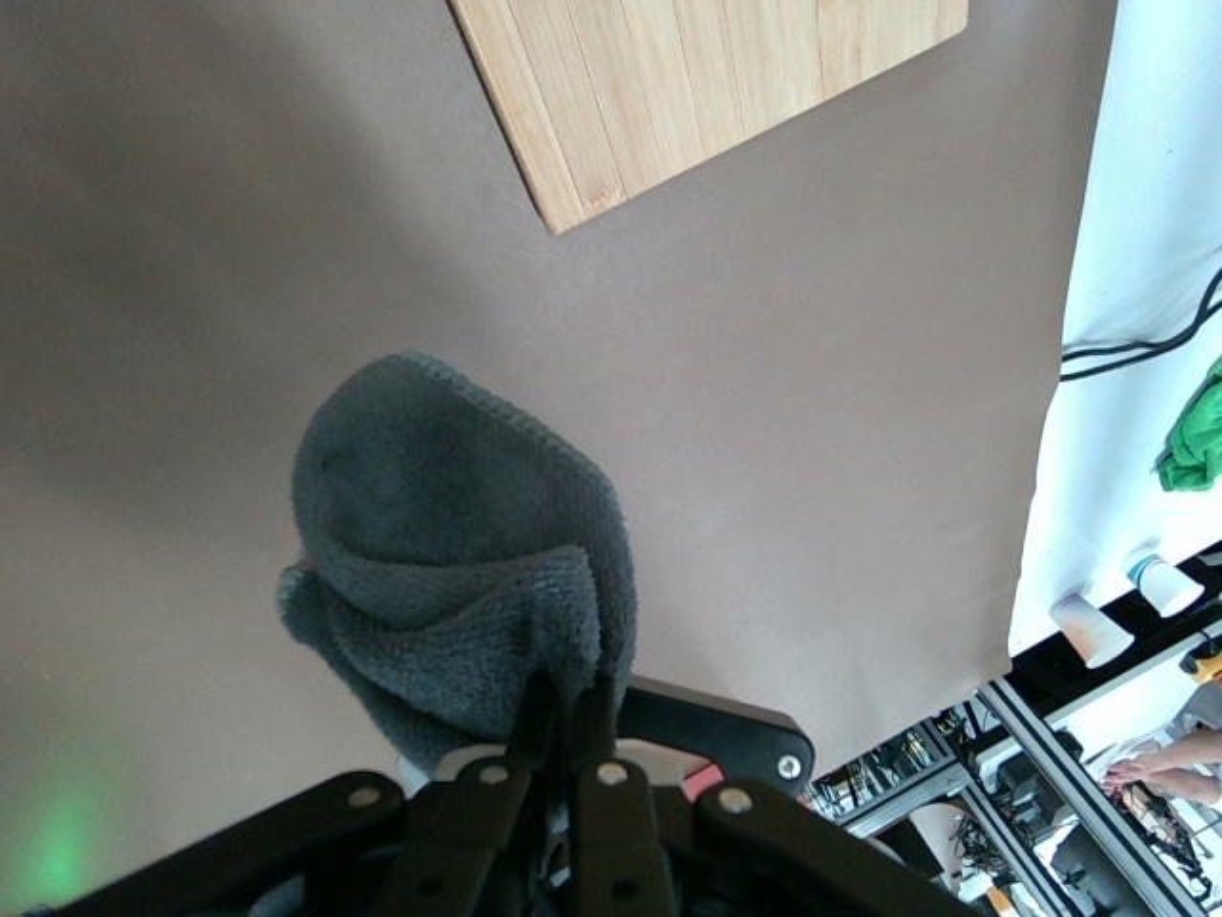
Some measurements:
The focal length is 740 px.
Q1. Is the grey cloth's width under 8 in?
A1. Yes.

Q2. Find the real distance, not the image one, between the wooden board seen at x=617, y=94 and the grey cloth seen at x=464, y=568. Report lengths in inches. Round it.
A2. 10 in.

